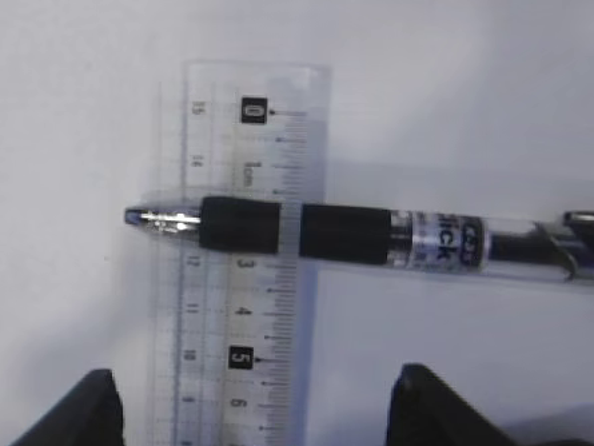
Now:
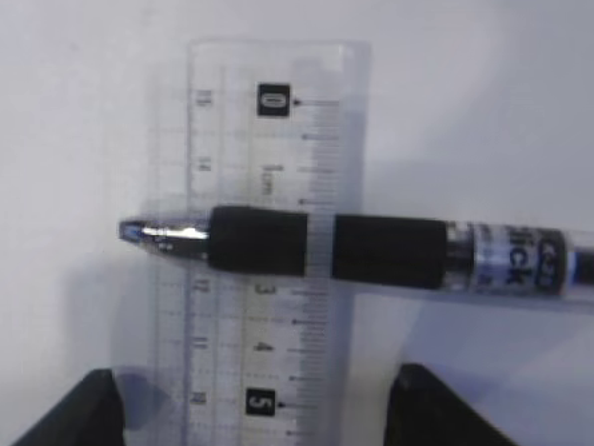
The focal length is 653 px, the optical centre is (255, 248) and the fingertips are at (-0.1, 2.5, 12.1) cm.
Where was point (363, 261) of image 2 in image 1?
[325, 241]
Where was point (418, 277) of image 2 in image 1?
[368, 254]
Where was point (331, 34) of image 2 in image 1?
[301, 56]
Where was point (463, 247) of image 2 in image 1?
[404, 231]
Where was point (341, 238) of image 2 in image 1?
[306, 223]
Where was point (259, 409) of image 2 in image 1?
[240, 363]
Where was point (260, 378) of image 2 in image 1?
[240, 338]
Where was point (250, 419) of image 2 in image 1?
[232, 372]
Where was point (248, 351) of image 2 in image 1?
[231, 315]
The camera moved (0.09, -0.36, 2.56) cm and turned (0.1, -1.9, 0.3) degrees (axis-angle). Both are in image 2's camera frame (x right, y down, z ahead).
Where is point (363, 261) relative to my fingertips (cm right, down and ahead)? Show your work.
In image 1: (325, 241)
Lens distortion: small
With the camera's turn undone = (325, 241) rotated by (-0.1, 1.9, -0.3) degrees = (347, 242)
Disparity in y = 242 - 261 = -19 px
Pixels from centre = 242 - 248 = -6 px
Depth = (focal length * move down - pixels from centre * move ahead) / disparity = (653 * (-0.36) - (-6) * 2.56) / (-19) = (-235.08 - (-15.36)) / (-19) = -219.72 / (-19) = 11.6 cm
Right of the camera = (x - centre x) * depth / focal length = (363 - 255) * 11.6 / 653 = 1.9 cm
Down from the camera = (y - centre y) * depth / focal length = (261 - 248) * 11.6 / 653 = 0.2 cm
From the fingertips = (right, down, depth) - fingertips = (1.9, 0.2, 11.6) - (-0.1, 2.5, 12.1) = (2.0, -2.3, -0.5) cm
Between the fingers? no
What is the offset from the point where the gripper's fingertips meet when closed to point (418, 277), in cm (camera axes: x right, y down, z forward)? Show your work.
In image 1: (368, 254)
Lens distortion: small
With the camera's turn undone = (368, 254) rotated by (-0.1, 1.9, -0.3) degrees = (390, 255)
Disparity in x = 390 - 418 = -28 px
Pixels from centre = 390 - 255 = 135 px
Depth = (focal length * move right - pixels from centre * move ahead) / disparity = (653 * 0.09 - 135 * 2.56) / (-28) = (58.77 - 345.6) / (-28) = -286.83 / (-28) = 10.2 cm
Right of the camera = (x - centre x) * depth / focal length = (418 - 255) * 10.2 / 653 = 2.5 cm
Down from the camera = (y - centre y) * depth / focal length = (277 - 248) * 10.2 / 653 = 0.5 cm
From the fingertips = (right, down, depth) - fingertips = (2.5, 0.5, 10.2) - (-0.1, 2.5, 12.1) = (2.6, -2.0, -1.9) cm
Between the fingers? no
